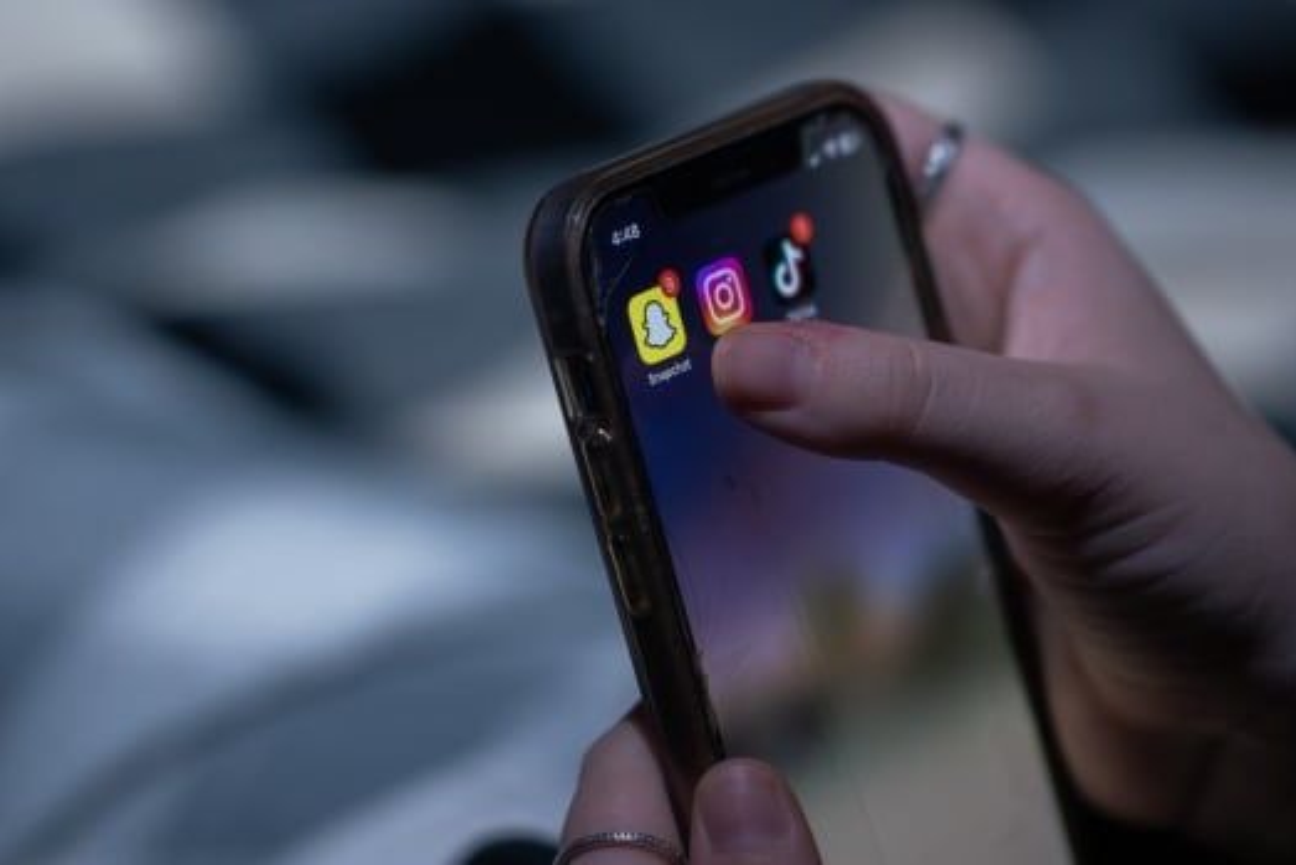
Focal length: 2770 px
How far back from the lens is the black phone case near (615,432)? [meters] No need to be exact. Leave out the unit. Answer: 0.39
